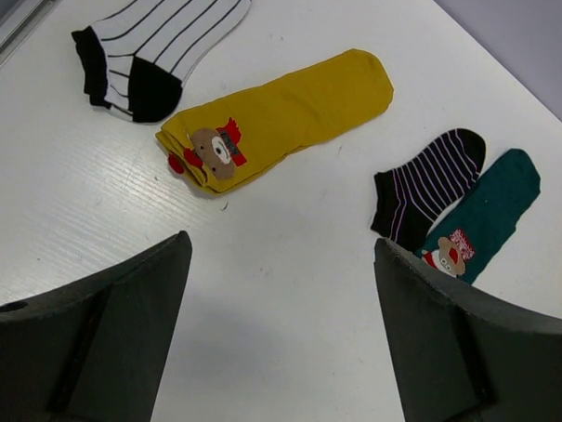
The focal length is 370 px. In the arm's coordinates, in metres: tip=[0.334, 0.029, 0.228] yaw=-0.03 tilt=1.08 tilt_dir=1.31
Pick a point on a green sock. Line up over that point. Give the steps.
Green sock: at (463, 243)
Spot straight below the gripper: (201, 251)
Offset right in the picture ≈ 0.317 m
Offset up in the picture ≈ 0.016 m
Picture right, in the arm's axes = (cos(yaw), sin(yaw)) = (cos(-0.03), sin(-0.03)) = (1.000, -0.030)
Picture up, in the arm's axes = (-sin(yaw), cos(yaw)) = (0.030, 1.000)
Move = offset right · picture right + offset up · picture up = 0.317 · (1.000, -0.030) + 0.016 · (0.030, 1.000) = (0.317, 0.006) m
Goal = tip + move = (0.334, 0.029) + (0.317, 0.006) = (0.651, 0.035) m
Length of the move = √(0.317² + 0.006²) = 0.317 m
Lined up already (within 0.02 m)? 0.317 ≥ 0.02, so no
